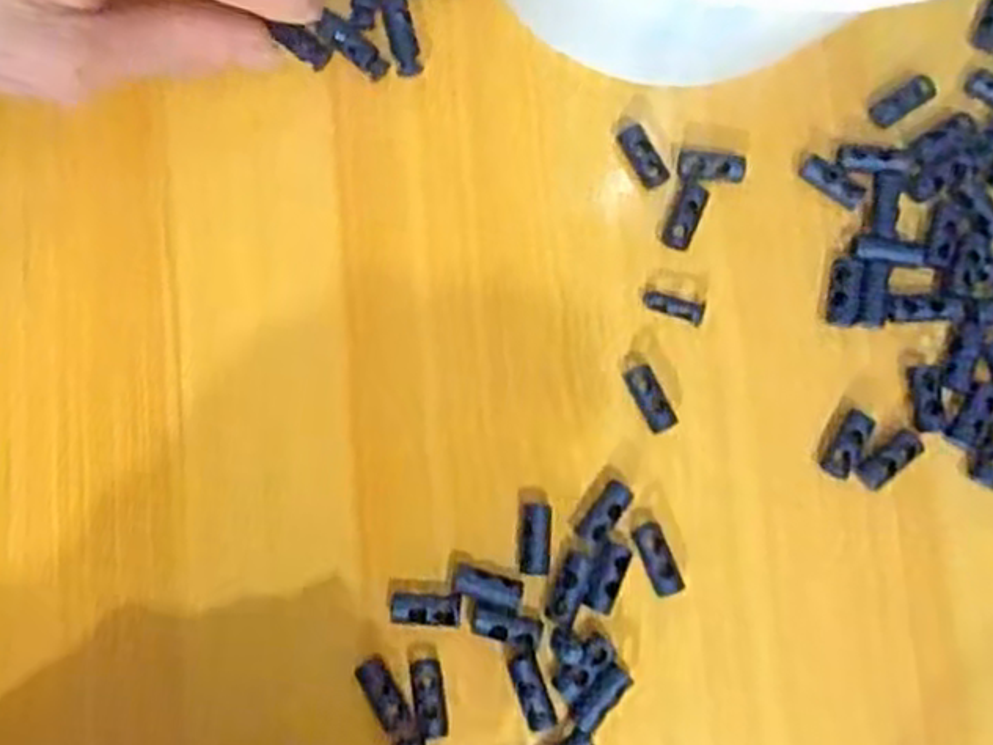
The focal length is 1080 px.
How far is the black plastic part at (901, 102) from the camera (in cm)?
30.4
